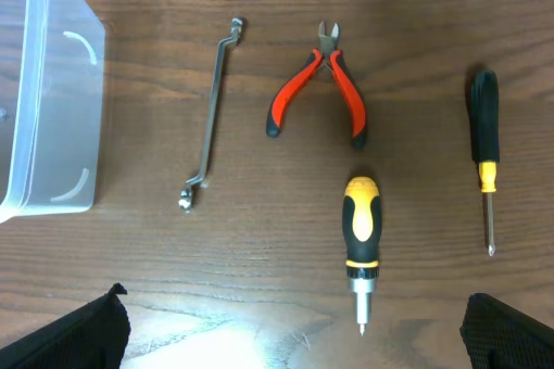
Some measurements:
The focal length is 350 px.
Moving straight along its axis, the tool tip reaches the level of the yellow-and-black screwdriver at <362, 221> after 15.3 centimetres.
To bring the jaws onto the container at <26, 45> vertically in the wrist view, the gripper should travel 6.6 centimetres up.
Measured left/right from the fingertips, the yellow-and-black screwdriver at <362, 221> sits 5.0 centimetres right.
Centering the tool tip on the container at <26, 45> calls for a sideways translation of 14.9 centimetres left.
For the fingertips to be even with the container at <26, 45>, the arm must advance 13.9 centimetres.
The up/down offset of the wrench at <228, 42> from the tool axis, in the end effector's frame, is 6.4 centimetres up.
Relative to the camera, the wrench at <228, 42> sits at a depth of 29.6 centimetres.
